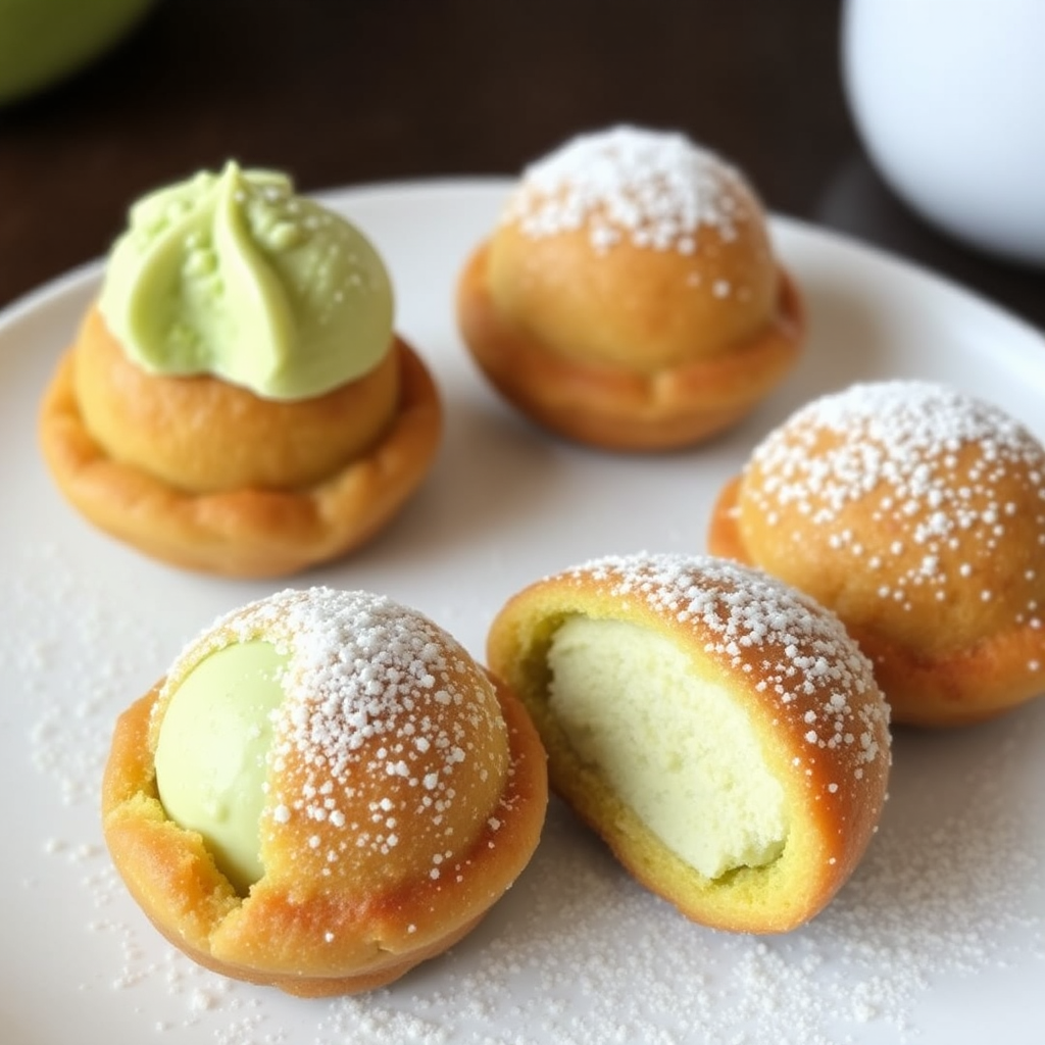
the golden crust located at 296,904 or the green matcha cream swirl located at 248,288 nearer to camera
the golden crust
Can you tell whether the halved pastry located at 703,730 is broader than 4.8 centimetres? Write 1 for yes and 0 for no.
1
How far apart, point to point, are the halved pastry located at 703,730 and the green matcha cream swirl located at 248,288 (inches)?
4.2 inches
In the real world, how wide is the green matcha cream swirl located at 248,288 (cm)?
4.8 centimetres
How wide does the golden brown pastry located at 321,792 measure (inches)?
2.4 inches
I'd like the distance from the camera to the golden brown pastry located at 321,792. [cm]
28.0 centimetres
